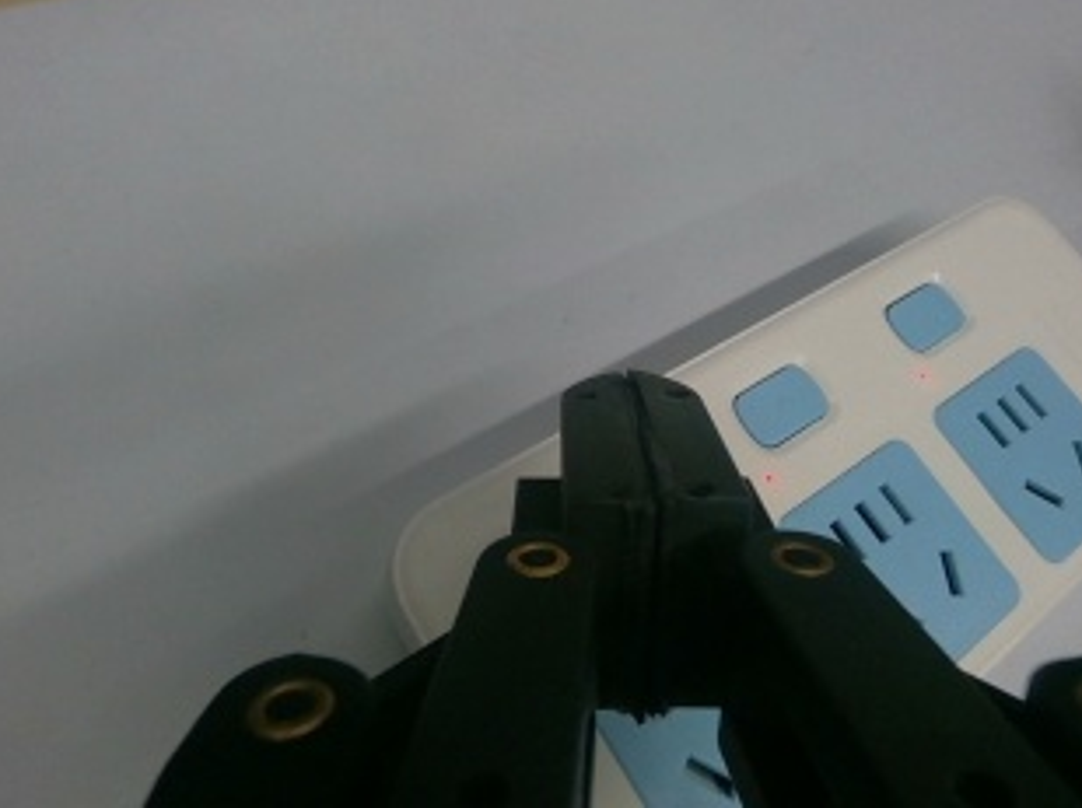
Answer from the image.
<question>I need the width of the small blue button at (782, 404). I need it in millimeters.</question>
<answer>11 mm</answer>
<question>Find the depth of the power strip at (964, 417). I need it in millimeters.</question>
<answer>144 mm</answer>
